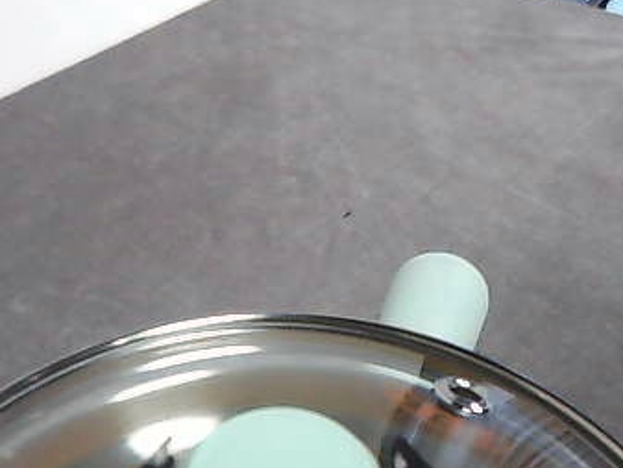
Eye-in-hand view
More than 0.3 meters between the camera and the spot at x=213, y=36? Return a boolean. true
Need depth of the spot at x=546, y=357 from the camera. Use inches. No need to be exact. Maybe 16 inches.
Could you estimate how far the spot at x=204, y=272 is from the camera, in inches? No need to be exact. The camera is 18 inches from the spot at x=204, y=272.
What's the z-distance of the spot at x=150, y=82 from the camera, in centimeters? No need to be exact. 64 centimeters, roughly.
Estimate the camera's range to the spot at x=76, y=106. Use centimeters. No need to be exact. Somewhere near 61 centimeters.
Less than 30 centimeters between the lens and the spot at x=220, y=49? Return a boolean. false
